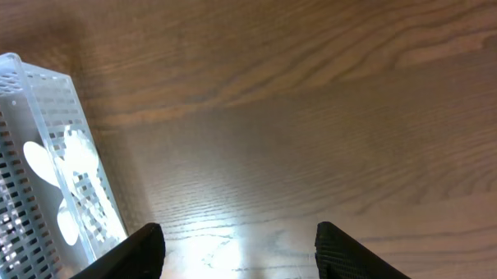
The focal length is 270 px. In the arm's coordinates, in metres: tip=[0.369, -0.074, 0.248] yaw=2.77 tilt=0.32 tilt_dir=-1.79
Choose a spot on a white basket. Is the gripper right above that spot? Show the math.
White basket: at (37, 266)
Where the gripper would land: (246, 151)
Gap right in the picture ≈ -0.275 m
Gap up in the picture ≈ -0.152 m
Picture right, in the arm's axes = (cos(yaw), sin(yaw)) = (cos(2.77), sin(2.77)) = (-0.932, 0.363)
Picture up, in the arm's axes = (-sin(yaw), cos(yaw)) = (-0.363, -0.932)
Move = gap right * picture right + gap up * picture up = -0.275 * (-0.932, 0.363) + (-0.152) * (-0.363, -0.932) = (0.311, 0.042) m
Goal = tip + move = (0.369, -0.074) + (0.311, 0.042) = (0.680, -0.032) m
Distance to move = sqrt(0.311^2 + 0.042^2) = 0.314 m
Lined up (within 0.02 m)? 0.314 >= 0.02, so no
